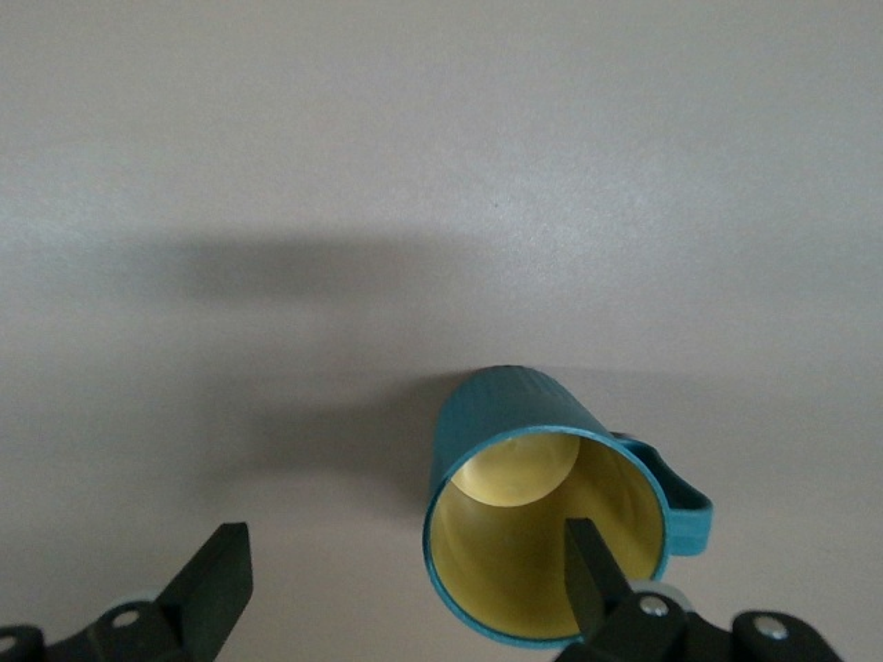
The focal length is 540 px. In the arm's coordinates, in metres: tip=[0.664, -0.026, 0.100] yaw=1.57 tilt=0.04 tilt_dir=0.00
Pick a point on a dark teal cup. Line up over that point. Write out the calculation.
Dark teal cup: pixel (513, 414)
Where the gripper would land: (421, 419)
Offset right in the image ≈ 0.036 m
Offset up in the image ≈ 0.026 m
Image right, in the arm's axes = (cos(yaw), sin(yaw)) = (cos(1.57), sin(1.57)) = (0.001, 1.000)
Image up, in the arm's axes = (-sin(yaw), cos(yaw)) = (-1.000, 0.001)
Move = offset right × image right + offset up × image up = 0.036 × (0.001, 1.000) + 0.026 × (-1.000, 0.001) = (-0.026, 0.036) m
Target = tip + move = (0.664, -0.026) + (-0.026, 0.036) = (0.638, 0.010) m
Distance to move = √((-0.026)² + 0.036²) = 0.044 m
Lined up before moving (within 0.02 m)? 0.044 ≥ 0.02, so no
